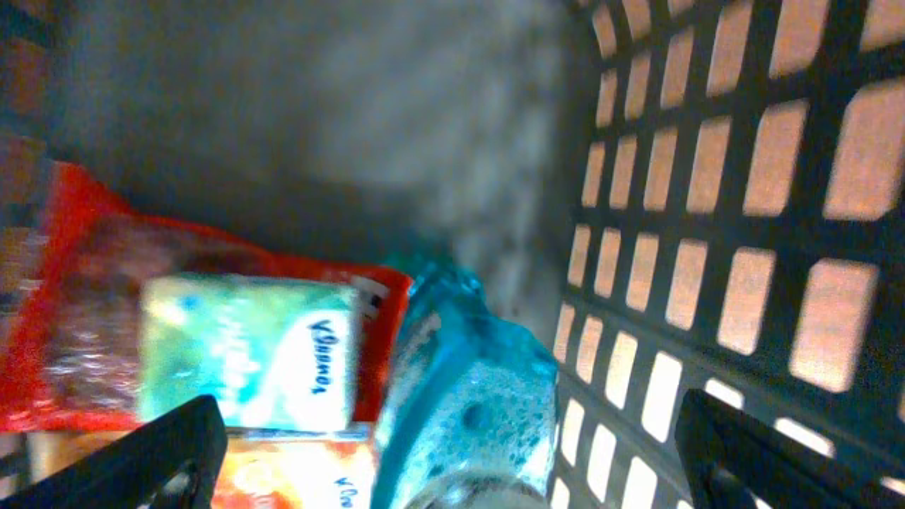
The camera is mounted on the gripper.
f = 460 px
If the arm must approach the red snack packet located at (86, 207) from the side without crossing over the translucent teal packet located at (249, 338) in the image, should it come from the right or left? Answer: left
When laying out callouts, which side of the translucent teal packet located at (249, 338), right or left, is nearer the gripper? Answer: right
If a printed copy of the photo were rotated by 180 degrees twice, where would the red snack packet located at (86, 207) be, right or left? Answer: left
